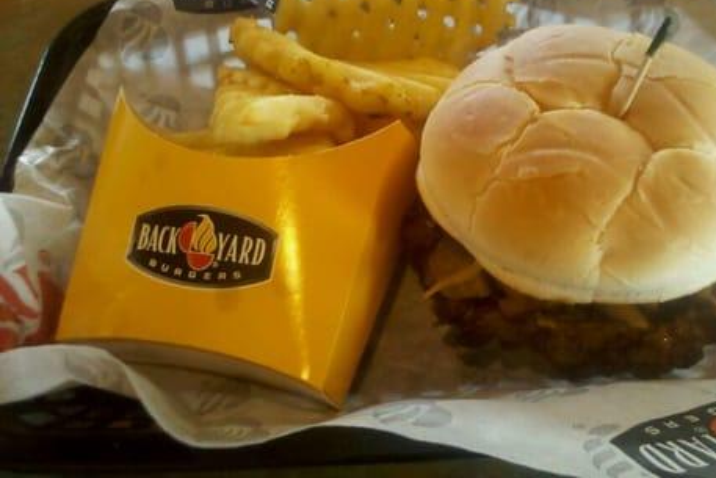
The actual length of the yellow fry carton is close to 4 inches.
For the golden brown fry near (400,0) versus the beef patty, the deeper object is the golden brown fry.
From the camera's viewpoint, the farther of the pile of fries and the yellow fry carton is the pile of fries.
